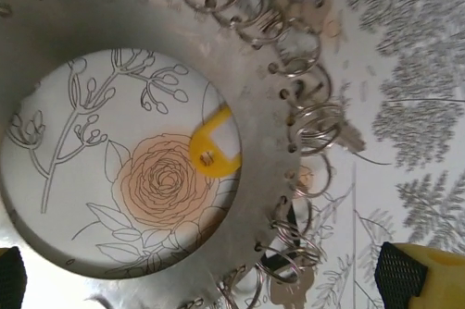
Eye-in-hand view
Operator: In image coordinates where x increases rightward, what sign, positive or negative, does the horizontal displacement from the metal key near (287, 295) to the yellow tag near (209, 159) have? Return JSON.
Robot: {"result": "negative"}
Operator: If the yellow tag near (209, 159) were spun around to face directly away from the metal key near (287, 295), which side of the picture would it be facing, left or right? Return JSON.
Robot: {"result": "left"}
